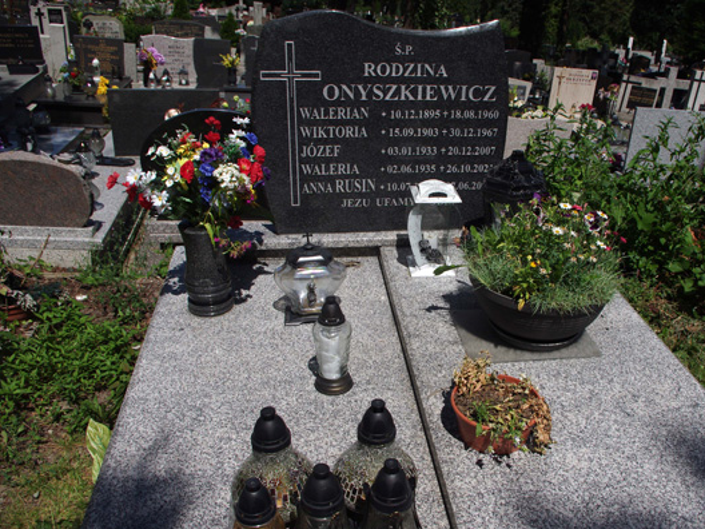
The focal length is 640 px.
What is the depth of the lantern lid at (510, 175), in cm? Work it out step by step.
Endpoints: (484, 195), (527, 159)
Physical span: about 20.3 cm
Span in the image = sqrt((527 - 484)^2 + (195 - 159)^2) = 56 px
Depth = focal length * physical span / span in the image = 640 * 20.3 / 56 = 232.0 cm
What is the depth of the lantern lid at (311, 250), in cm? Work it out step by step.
Endpoints: (285, 257), (333, 257)
Physical span: about 14.8 cm
Span in the image = 333 - 285 = 48 px
Depth = focal length * physical span / span in the image = 640 * 14.8 / 48 = 197.3 cm
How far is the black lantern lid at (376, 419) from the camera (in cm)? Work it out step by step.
Endpoints: (377, 398), (377, 446)
Physical span: about 9.2 cm
Span in the image = 446 - 398 = 48 px
Depth = focal length * physical span / span in the image = 640 * 9.2 / 48 = 122.7 cm
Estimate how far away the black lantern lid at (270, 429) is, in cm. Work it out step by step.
Endpoints: (270, 406), (270, 453)
Physical span: about 9.3 cm
Span in the image = 453 - 406 = 47 px
Depth = focal length * physical span / span in the image = 640 * 9.3 / 47 = 126.6 cm
